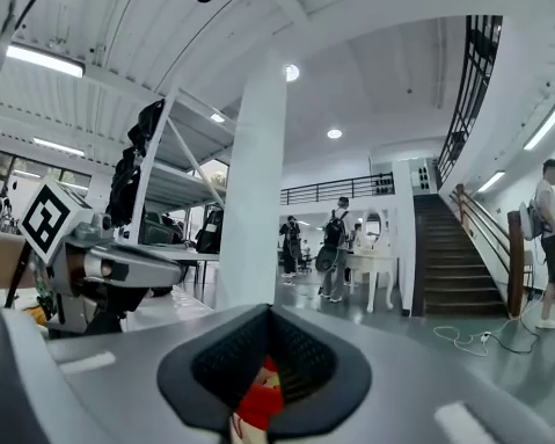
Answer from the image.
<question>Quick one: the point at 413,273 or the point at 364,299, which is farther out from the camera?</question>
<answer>The point at 364,299</answer>
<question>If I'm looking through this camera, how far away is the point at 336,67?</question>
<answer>Roughly 3.53 m</answer>
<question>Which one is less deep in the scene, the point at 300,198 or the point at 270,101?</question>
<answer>The point at 270,101</answer>
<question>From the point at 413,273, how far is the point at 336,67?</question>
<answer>Roughly 4.93 m</answer>
